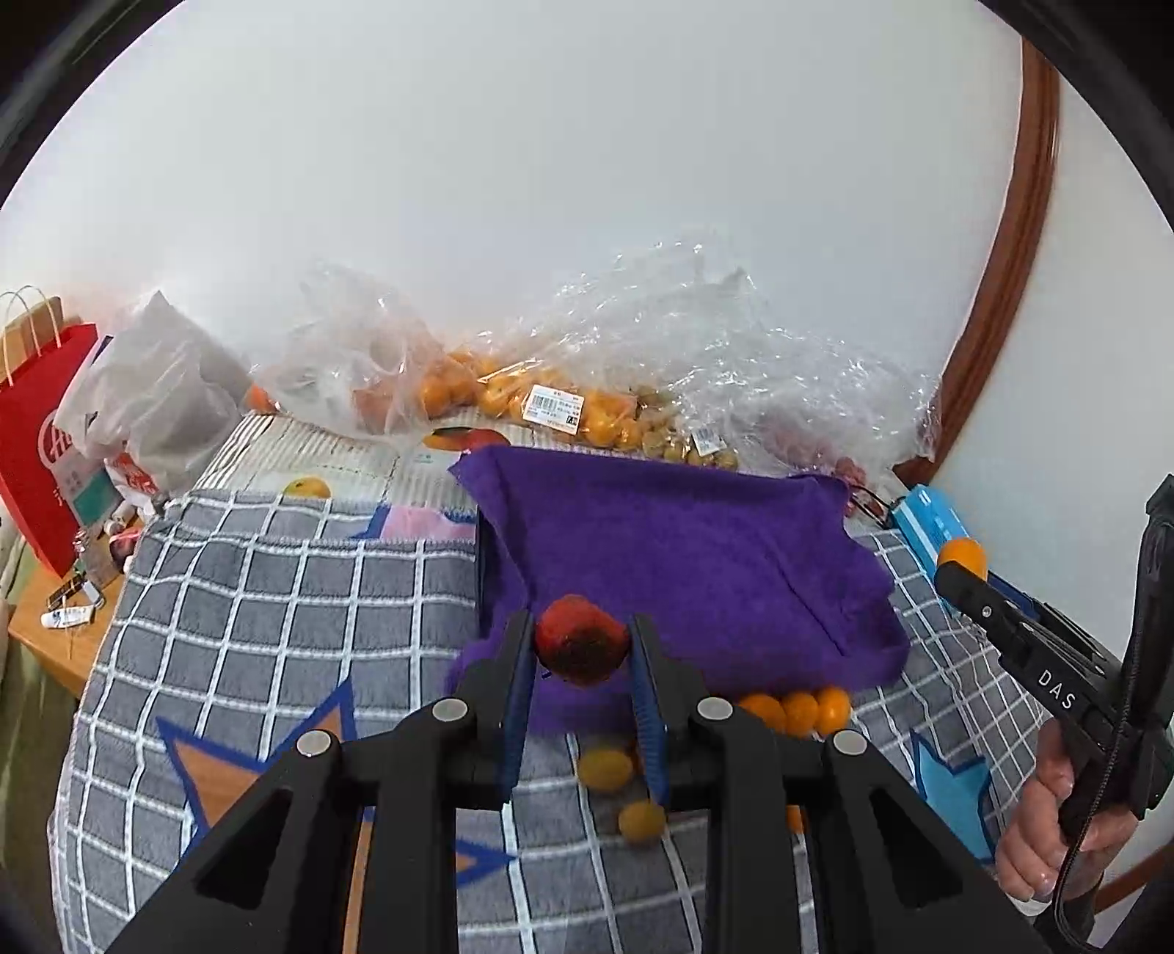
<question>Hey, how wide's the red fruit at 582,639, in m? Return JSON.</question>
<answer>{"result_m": 0.024}</answer>
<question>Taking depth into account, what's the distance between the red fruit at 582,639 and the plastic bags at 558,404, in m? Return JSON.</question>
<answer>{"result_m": 0.350}</answer>
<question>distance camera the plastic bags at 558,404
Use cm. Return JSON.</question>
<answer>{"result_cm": 43.1}</answer>
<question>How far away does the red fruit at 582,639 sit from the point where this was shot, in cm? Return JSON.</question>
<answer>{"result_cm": 10.8}</answer>
